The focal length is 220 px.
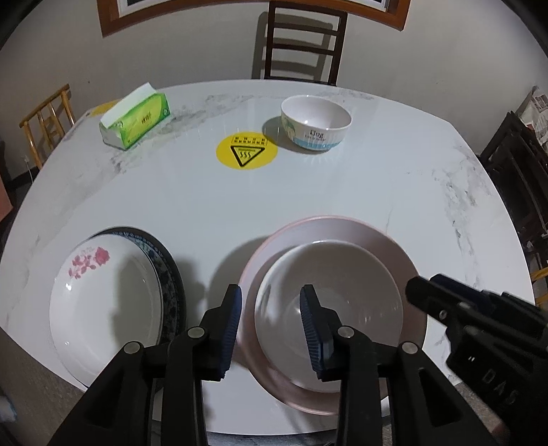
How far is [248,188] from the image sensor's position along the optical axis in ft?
0.957

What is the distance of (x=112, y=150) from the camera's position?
338mm

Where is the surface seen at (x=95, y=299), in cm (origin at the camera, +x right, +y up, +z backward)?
(-21.3, -8.7, -18.3)

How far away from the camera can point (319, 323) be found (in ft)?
0.266

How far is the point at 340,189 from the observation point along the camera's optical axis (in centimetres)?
30.1

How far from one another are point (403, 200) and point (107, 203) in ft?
1.524

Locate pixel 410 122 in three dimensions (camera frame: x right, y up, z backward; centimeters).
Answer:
(36.8, 27.6, -46.2)

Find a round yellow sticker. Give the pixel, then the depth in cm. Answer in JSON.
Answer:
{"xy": [246, 150], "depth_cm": 33.5}

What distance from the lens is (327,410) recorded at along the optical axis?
92 mm

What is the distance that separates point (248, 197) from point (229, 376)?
21.4 centimetres

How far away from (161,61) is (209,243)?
3.682 feet

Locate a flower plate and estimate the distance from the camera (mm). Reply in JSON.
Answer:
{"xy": [105, 299], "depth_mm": 185}

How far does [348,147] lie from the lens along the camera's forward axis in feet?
1.174

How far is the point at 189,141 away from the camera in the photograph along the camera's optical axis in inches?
13.59

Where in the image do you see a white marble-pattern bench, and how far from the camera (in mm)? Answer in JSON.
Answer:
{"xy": [307, 192], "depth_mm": 294}

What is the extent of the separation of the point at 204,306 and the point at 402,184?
0.347 metres

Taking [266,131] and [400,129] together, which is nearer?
[266,131]

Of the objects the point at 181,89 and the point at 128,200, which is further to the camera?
the point at 181,89

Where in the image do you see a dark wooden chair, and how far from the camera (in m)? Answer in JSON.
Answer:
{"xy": [303, 49], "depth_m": 0.752}

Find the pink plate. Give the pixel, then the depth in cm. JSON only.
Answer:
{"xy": [389, 249], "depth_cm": 16.4}

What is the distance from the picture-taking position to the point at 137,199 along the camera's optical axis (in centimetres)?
27.5

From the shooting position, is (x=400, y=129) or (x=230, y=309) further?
(x=400, y=129)

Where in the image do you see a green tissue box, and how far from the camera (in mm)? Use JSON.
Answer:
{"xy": [135, 117], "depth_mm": 317}
